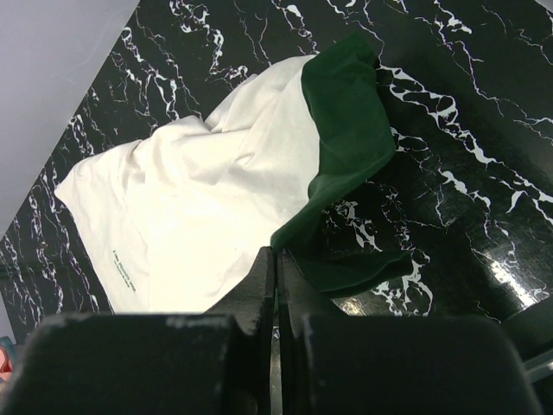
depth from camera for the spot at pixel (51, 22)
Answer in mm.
537
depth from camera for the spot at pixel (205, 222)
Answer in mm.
457
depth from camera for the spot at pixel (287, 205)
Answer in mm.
405
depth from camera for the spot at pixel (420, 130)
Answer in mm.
350
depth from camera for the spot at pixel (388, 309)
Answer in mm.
365
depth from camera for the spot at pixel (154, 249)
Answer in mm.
541
